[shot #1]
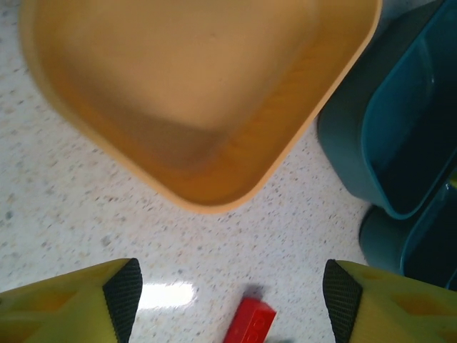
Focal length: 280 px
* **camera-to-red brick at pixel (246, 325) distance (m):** 0.273
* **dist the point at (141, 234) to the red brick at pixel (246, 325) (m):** 0.143
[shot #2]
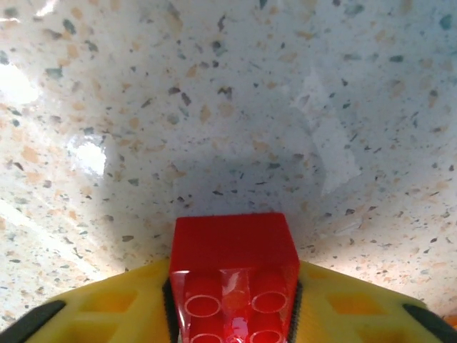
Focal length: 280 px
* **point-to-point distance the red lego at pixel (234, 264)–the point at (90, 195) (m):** 0.042
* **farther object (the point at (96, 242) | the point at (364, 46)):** point at (96, 242)
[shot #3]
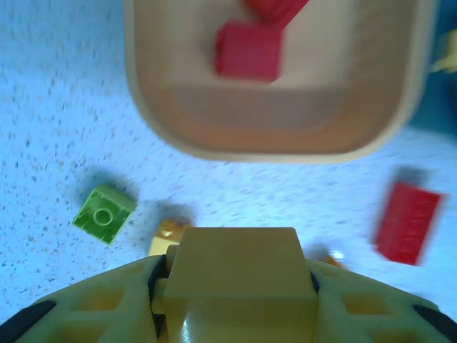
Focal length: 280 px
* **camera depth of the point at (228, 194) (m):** 0.226
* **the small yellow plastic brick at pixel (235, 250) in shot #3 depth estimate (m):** 0.081
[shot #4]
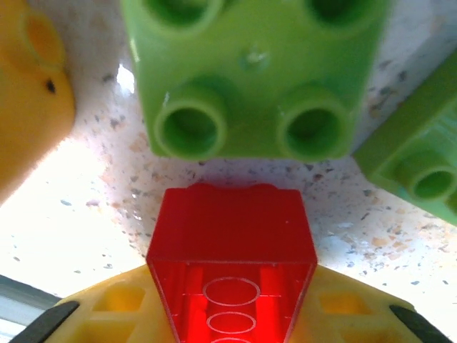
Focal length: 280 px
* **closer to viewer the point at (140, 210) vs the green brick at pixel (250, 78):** green brick at pixel (250, 78)
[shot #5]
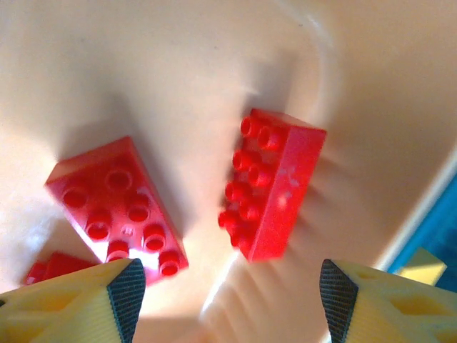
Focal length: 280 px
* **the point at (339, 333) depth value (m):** 0.083
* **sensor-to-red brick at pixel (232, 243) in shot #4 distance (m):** 0.055
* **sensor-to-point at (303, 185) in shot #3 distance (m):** 0.231
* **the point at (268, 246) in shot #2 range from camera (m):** 0.071
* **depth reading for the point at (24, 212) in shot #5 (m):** 0.114
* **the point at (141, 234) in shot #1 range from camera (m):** 0.224
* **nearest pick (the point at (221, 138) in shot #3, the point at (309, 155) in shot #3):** point at (309, 155) in shot #3
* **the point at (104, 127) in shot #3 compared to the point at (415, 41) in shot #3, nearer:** point at (415, 41) in shot #3
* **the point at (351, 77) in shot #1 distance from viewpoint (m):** 0.279
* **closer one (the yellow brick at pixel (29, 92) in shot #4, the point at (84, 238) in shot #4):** yellow brick at pixel (29, 92) in shot #4
